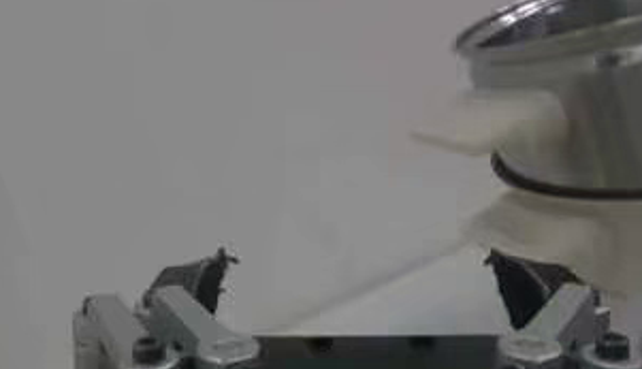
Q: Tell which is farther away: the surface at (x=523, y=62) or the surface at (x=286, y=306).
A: surface at (x=286, y=306)
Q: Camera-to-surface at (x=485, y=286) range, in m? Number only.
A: 0.61
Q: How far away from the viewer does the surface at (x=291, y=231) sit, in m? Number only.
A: 0.67
